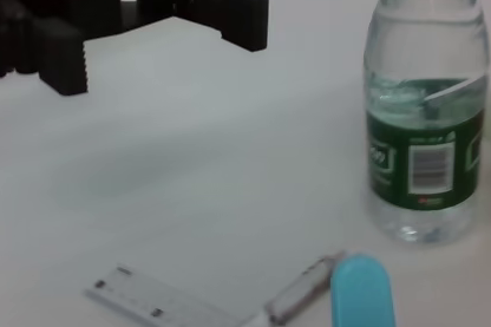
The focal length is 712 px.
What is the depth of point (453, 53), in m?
0.332
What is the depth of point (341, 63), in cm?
57.0
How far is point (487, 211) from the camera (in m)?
0.414
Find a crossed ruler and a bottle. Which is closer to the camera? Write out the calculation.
Crossed ruler: at (157, 299), depth ~ 40.1 cm
Bottle: at (427, 82), depth ~ 33.8 cm
Compare the depths: 33.8 < 40.1
Closer: bottle
